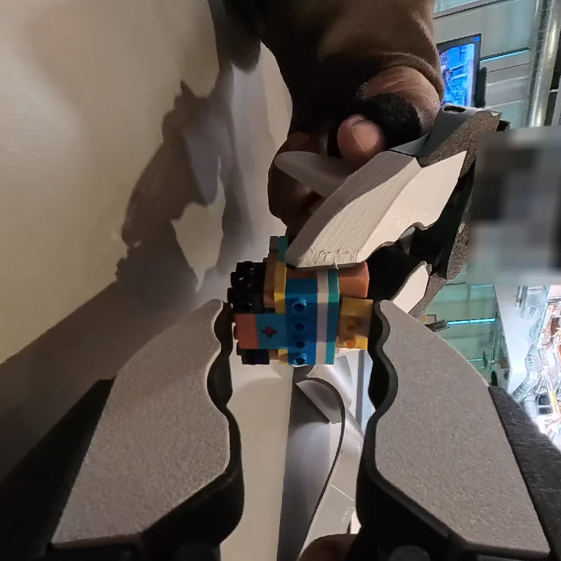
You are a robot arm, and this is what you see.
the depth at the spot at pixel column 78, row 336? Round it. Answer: 13 centimetres
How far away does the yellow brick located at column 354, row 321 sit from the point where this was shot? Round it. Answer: 13 centimetres
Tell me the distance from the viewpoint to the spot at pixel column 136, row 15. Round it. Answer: 18 centimetres
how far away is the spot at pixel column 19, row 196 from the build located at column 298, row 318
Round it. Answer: 8 centimetres
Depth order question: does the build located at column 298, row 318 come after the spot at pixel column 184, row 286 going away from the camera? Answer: No
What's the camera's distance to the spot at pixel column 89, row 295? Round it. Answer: 13 centimetres
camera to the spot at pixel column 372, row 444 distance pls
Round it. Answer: 7 centimetres
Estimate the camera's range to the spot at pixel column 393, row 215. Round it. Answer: 14 centimetres
